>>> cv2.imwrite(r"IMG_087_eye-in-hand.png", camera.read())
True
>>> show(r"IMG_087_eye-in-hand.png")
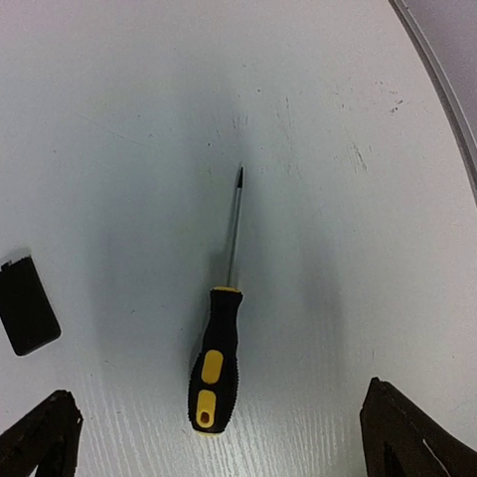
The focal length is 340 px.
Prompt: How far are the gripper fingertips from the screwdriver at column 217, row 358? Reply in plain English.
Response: Approximately 8 centimeters.

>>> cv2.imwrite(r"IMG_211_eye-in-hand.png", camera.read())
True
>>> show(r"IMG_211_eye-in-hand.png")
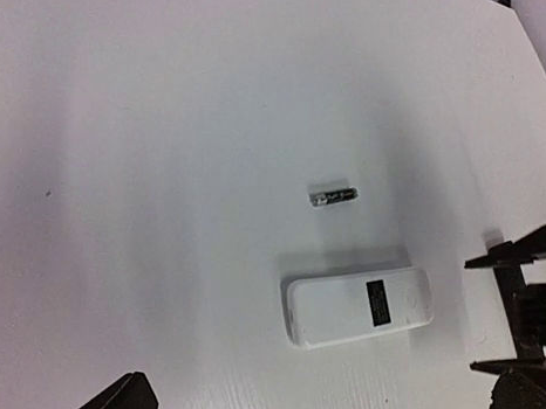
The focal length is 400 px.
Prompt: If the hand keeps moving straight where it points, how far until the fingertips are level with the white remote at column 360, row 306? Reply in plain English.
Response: Approx. 18 centimeters.

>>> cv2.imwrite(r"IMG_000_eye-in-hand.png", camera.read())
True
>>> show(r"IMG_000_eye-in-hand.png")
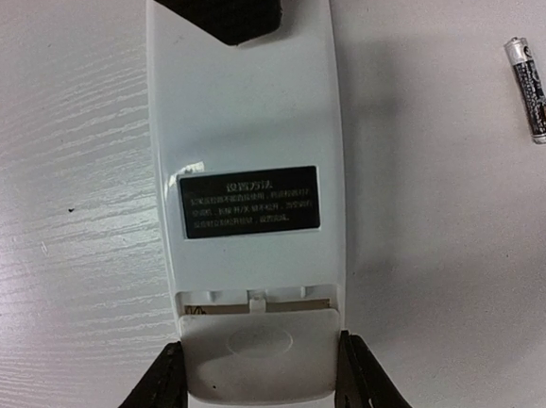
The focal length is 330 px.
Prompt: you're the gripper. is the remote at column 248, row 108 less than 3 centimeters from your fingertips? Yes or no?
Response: No

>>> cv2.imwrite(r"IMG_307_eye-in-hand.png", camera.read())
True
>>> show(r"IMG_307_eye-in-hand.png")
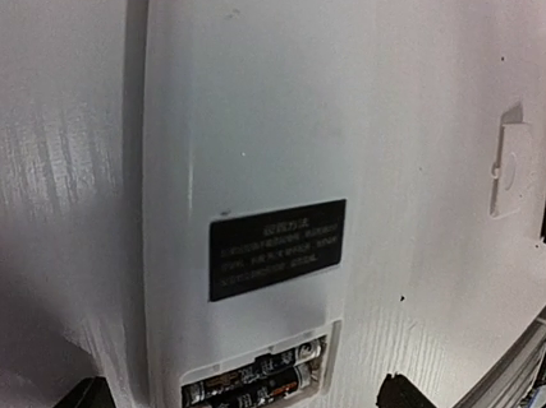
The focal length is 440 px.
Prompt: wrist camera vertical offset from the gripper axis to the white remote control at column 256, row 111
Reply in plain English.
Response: Moving 6 centimeters up aligns it.

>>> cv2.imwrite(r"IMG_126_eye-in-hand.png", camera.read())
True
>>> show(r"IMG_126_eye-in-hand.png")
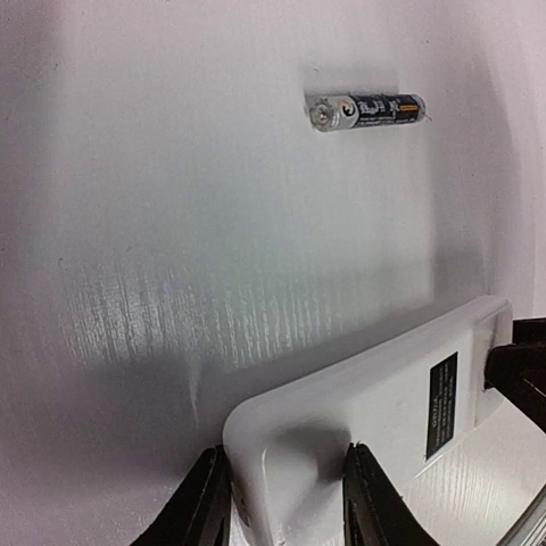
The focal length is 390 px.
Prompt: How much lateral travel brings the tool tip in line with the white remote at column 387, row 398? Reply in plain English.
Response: About 3 centimeters to the right.

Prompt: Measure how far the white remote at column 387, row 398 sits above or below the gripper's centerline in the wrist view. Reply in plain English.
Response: That's 1 centimeter up, gripper frame.

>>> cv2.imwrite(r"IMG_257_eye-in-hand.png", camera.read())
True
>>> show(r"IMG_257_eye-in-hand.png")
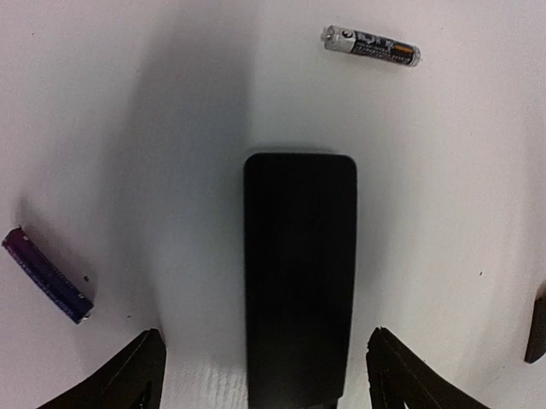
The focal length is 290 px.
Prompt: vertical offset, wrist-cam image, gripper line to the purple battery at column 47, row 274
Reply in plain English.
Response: That's 3 centimeters up, gripper frame.

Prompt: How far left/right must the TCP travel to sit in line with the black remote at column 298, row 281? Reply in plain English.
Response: My estimate is 1 centimeter to the right.

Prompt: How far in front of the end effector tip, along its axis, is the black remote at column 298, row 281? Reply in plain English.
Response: About 1 centimeter, forward only.

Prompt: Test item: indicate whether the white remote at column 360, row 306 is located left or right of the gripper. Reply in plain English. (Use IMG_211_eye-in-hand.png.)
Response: Right.

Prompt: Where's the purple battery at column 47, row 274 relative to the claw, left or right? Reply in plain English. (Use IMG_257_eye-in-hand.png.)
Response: Easy: left.

